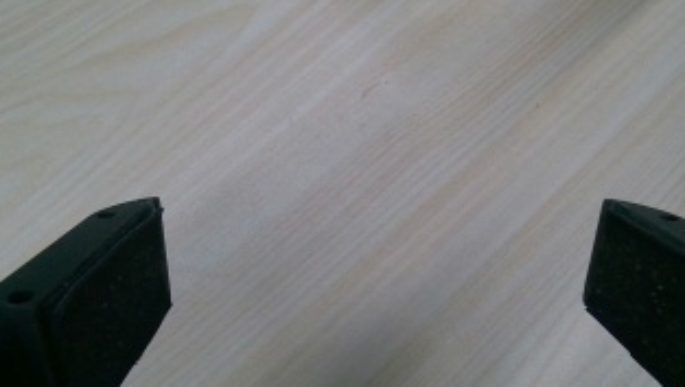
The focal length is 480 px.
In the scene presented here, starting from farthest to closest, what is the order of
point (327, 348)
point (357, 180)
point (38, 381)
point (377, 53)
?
point (377, 53)
point (357, 180)
point (327, 348)
point (38, 381)

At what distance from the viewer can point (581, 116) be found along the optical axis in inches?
6.97

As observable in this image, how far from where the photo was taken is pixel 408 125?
0.567 feet

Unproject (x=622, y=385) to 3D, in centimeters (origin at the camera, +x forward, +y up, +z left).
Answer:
(14.0, -5.8, -8.5)

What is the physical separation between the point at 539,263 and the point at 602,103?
0.232 ft

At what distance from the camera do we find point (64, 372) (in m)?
0.065

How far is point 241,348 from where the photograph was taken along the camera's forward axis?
140mm

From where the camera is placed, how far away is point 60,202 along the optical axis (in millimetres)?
156

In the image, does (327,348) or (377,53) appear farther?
(377,53)

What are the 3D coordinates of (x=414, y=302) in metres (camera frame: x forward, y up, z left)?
(0.148, -0.034, -0.023)

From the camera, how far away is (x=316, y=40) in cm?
18.6

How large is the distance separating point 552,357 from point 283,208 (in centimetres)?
9.7

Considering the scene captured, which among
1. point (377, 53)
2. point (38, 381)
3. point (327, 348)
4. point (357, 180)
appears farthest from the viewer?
point (377, 53)

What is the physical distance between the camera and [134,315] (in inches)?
3.34

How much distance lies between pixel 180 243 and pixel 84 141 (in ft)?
0.173

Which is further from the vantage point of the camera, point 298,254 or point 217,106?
point 217,106

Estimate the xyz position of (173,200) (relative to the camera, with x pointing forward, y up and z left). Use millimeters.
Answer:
(158, -2, 56)

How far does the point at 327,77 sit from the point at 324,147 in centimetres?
3.0

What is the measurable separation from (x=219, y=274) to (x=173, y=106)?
0.065 metres

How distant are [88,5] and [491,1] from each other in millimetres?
160

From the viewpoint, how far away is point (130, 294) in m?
0.083

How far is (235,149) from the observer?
16.6 centimetres
